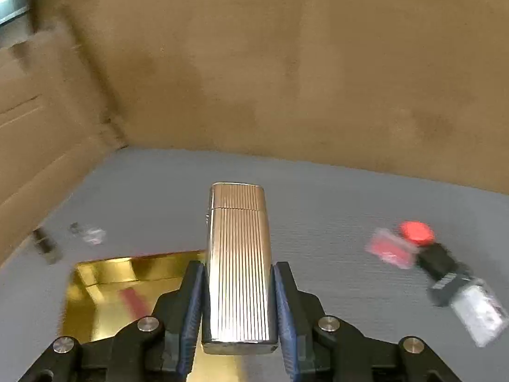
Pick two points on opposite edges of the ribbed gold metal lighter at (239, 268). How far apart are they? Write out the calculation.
True size ≈ 2.7 cm
Edge pixels: (205, 268), (272, 268)
Apparent size = 272 − 205 = 67 px
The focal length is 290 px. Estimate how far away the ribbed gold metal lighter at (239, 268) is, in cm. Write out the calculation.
Depth = focal length × true size ÷ apparent size = 290 × 2.7 ÷ 67 = 11.7 cm
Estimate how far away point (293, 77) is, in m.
0.472
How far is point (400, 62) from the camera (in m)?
0.406
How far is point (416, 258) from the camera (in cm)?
35.7
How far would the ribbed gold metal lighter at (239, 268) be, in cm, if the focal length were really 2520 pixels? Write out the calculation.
Depth = focal length × true size ÷ apparent size = 2520 × 2.7 ÷ 67 = 101.6 cm
